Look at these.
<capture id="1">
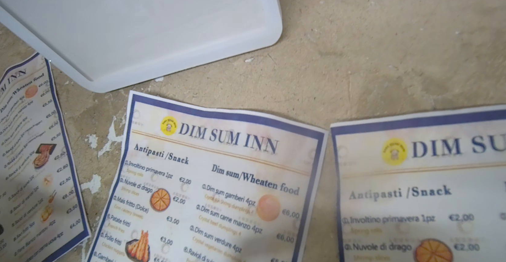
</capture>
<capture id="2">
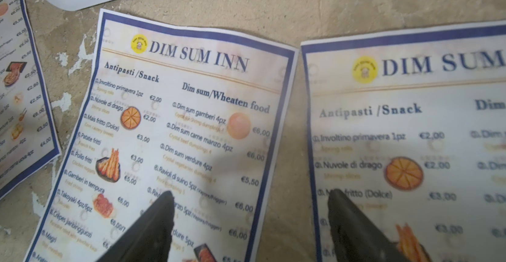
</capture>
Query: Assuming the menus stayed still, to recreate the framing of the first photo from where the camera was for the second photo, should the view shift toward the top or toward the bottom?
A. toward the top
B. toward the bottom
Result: A
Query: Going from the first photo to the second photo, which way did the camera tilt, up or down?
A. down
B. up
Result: A
